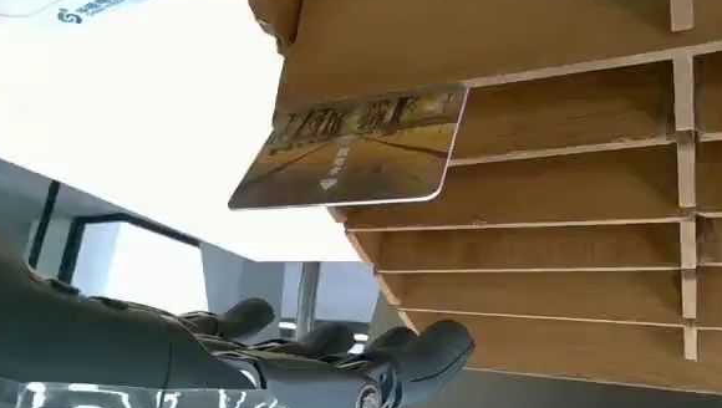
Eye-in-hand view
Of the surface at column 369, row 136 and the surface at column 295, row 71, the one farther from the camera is the surface at column 295, row 71.
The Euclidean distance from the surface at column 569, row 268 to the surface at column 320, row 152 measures 9.3 cm.
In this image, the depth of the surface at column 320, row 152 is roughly 13.4 cm.
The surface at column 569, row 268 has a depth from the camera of 17.5 cm.
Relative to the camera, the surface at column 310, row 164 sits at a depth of 13.1 cm.
